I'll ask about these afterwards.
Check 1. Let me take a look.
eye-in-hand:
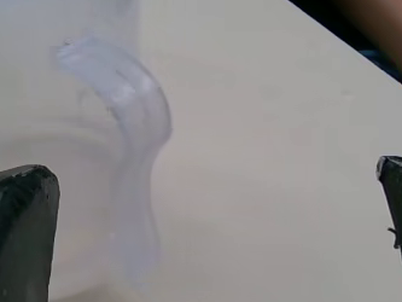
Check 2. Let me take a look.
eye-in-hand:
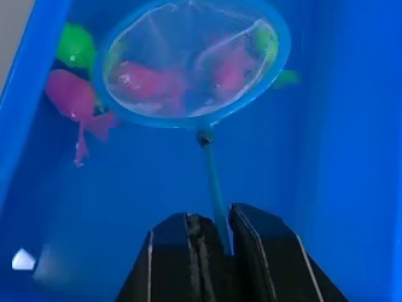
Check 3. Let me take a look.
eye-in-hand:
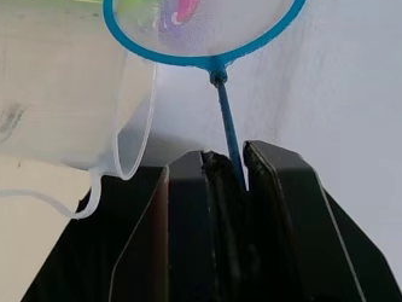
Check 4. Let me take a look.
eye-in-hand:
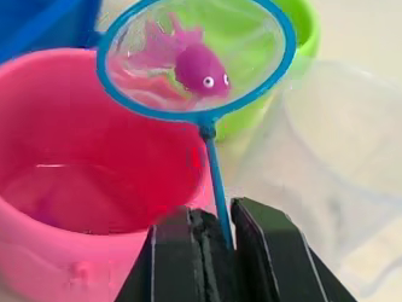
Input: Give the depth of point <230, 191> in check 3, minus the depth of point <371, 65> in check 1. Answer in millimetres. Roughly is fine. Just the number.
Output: -203
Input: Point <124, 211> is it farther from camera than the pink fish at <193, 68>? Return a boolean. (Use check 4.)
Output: True
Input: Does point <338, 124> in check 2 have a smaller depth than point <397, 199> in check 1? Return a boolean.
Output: False
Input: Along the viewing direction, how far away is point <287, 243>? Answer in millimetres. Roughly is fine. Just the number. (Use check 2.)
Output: 72
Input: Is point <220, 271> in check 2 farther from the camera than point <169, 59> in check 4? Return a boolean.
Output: False
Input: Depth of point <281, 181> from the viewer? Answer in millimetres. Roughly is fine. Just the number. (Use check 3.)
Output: 71
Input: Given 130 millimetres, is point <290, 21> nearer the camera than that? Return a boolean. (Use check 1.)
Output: False
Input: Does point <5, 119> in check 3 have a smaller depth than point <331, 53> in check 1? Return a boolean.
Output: True
